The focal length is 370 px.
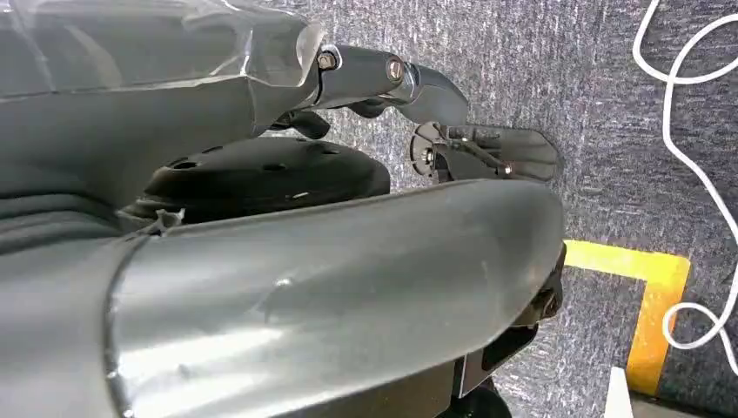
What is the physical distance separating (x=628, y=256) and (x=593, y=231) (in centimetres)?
5.7

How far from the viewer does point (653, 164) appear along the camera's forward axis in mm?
471

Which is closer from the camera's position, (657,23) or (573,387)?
(657,23)

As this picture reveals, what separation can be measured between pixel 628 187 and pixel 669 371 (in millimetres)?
281

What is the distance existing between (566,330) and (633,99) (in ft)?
1.167

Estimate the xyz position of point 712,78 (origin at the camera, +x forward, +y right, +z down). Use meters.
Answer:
(0.423, 0.387, -0.152)

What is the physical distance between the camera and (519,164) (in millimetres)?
535

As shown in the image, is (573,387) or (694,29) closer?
(694,29)

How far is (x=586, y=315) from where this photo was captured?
1.865 feet

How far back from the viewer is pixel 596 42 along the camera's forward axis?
461mm

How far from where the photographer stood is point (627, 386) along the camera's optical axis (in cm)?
56.6

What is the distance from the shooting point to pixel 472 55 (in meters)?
0.534

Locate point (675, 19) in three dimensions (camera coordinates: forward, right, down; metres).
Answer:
(0.422, 0.344, -0.219)

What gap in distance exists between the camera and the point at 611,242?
522 millimetres

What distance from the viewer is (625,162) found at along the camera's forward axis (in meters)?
0.485

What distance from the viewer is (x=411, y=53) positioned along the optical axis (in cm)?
57.5

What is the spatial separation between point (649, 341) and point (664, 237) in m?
0.162

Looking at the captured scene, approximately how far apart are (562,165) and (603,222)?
3.90 inches

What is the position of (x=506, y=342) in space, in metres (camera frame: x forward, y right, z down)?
(0.211, 0.075, 0.075)

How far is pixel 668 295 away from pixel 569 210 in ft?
0.569
